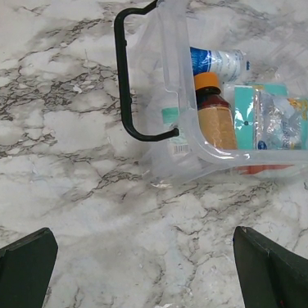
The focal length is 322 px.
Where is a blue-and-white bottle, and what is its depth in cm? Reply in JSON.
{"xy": [218, 60], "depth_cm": 33.1}
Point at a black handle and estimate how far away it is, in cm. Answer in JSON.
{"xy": [128, 108], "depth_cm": 23.4}
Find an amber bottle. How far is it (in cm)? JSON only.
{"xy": [214, 115], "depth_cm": 30.6}
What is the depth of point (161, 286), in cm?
30.5
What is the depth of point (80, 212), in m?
0.290
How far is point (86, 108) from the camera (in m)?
0.308
